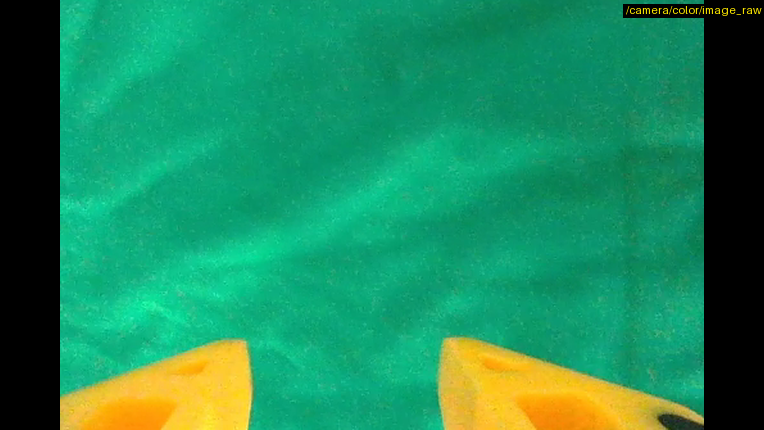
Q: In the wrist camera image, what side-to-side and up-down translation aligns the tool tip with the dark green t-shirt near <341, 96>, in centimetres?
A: left: 0.0 / up: 3.1
